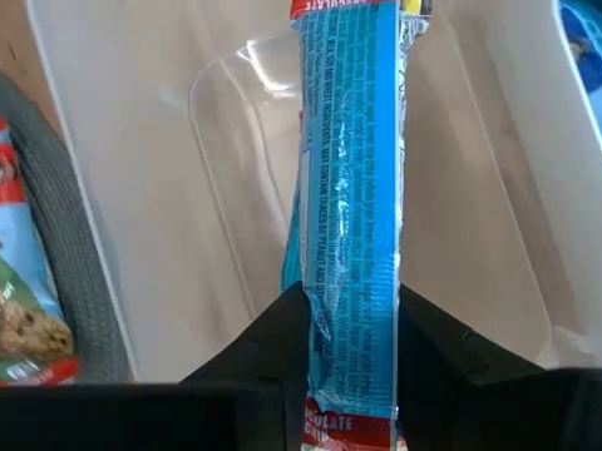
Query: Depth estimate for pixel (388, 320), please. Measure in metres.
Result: 0.08 metres
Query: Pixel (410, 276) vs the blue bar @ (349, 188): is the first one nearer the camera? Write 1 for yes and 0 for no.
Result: 0
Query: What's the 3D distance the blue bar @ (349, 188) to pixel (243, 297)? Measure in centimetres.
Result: 11 centimetres
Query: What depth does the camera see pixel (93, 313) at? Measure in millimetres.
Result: 193 millimetres
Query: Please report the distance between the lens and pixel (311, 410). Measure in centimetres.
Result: 8 centimetres
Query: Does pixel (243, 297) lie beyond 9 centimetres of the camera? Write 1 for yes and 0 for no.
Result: 1
